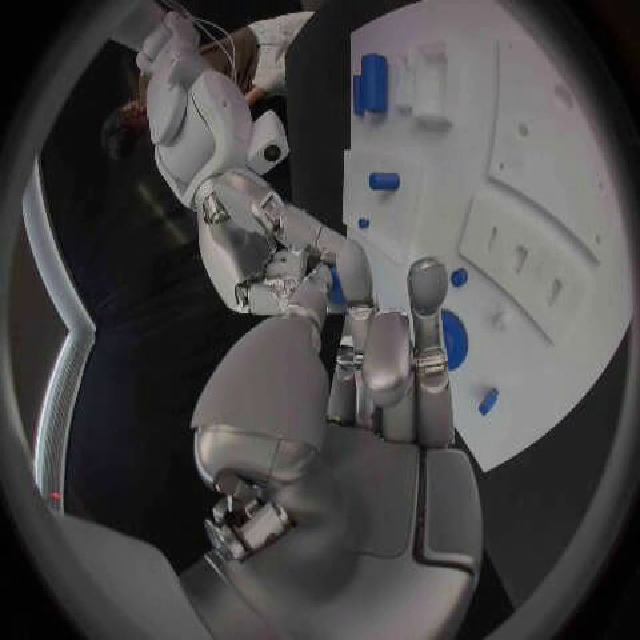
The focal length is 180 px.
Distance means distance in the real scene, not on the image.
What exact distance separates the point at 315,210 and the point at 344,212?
0.188 m

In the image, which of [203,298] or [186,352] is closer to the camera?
[186,352]

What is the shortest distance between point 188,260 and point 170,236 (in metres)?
0.217

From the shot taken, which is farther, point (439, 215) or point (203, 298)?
point (203, 298)

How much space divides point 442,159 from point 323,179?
294 mm

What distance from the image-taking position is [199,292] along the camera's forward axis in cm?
104.6

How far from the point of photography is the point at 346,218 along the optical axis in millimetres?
300

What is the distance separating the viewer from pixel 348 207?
284 mm

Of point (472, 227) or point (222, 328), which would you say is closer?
point (472, 227)

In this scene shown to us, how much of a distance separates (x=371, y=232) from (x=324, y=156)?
205 millimetres

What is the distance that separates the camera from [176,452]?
1.609 ft

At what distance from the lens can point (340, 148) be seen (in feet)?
0.904

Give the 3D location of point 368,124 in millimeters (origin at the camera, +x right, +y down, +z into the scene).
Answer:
(65, -220, 193)

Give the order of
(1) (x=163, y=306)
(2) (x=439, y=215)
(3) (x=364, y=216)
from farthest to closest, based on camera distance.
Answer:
1. (1) (x=163, y=306)
2. (3) (x=364, y=216)
3. (2) (x=439, y=215)

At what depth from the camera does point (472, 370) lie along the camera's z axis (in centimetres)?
16.2

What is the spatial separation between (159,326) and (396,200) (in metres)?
1.340

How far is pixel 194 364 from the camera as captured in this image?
731 millimetres

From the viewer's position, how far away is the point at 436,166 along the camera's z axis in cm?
13.7

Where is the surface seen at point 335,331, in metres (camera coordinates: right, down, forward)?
(0.060, 0.040, 0.837)

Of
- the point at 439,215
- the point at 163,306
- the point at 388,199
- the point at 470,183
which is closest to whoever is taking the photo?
the point at 470,183

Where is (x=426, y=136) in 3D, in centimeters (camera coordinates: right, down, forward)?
(10.8, -15.4, 13.4)

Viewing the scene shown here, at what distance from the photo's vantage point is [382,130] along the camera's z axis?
0.179 metres

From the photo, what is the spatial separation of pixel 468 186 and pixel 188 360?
104.2cm
